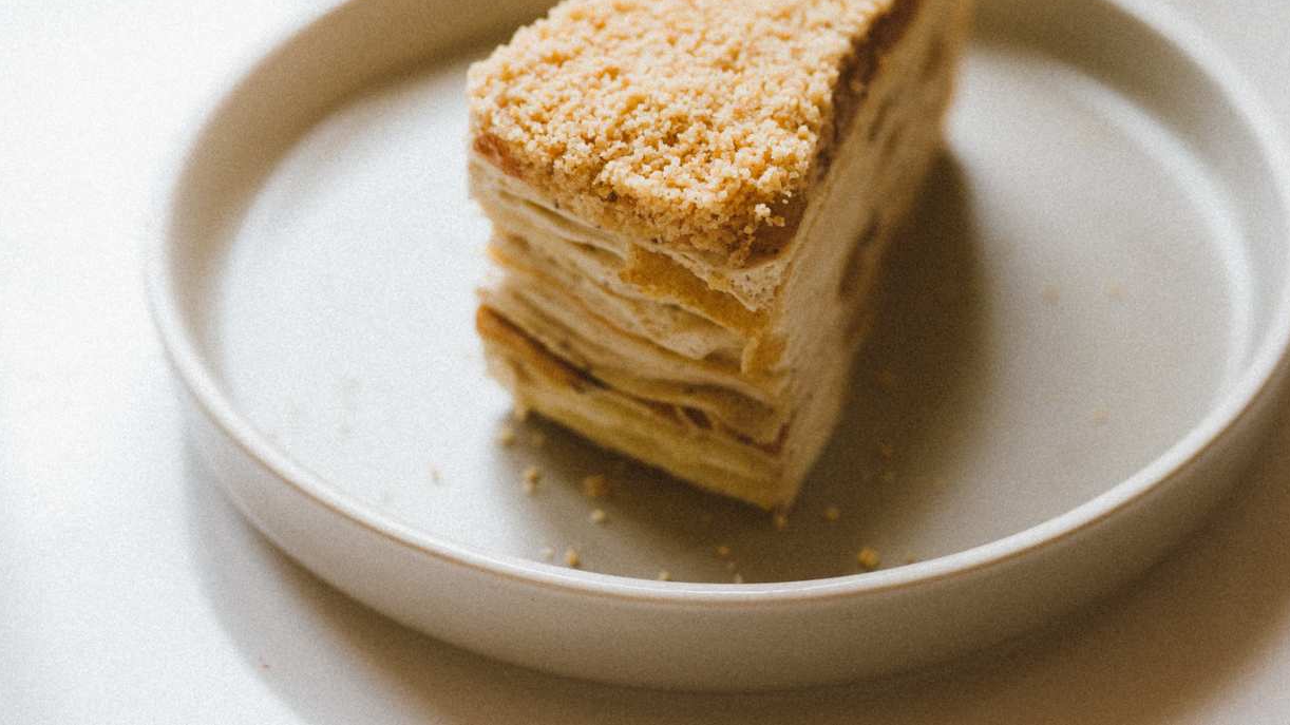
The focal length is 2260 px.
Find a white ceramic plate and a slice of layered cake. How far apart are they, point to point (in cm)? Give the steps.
White ceramic plate: pixel (966, 368), depth: about 39.5 cm
Slice of layered cake: pixel (713, 184), depth: about 34.5 cm
Offset across the image: about 5.1 cm
Depth offset = 39.5 - 34.5 = 5.0 cm
Distance = sqrt(offset across the image^2 + depth offset^2) = sqrt(5.1^2 + 5.0^2) = 7.1 cm
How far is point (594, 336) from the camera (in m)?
0.370
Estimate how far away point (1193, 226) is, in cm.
42.3
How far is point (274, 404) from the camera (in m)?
0.377
